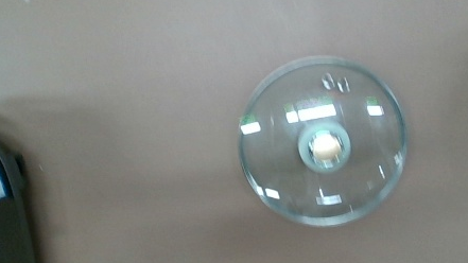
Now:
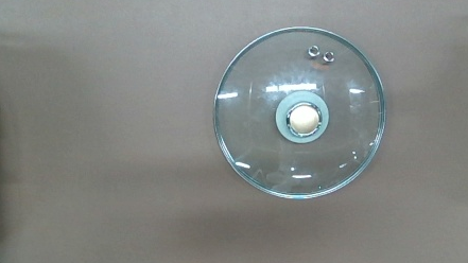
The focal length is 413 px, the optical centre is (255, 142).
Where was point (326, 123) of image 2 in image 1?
[348, 150]
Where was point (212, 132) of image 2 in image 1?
[239, 167]
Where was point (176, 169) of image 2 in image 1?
[210, 206]
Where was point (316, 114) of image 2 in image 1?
[338, 142]
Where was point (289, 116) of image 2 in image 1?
[311, 147]
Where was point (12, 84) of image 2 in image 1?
[50, 144]
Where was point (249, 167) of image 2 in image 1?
[279, 197]
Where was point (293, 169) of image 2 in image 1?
[321, 193]
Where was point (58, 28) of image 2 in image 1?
[87, 87]
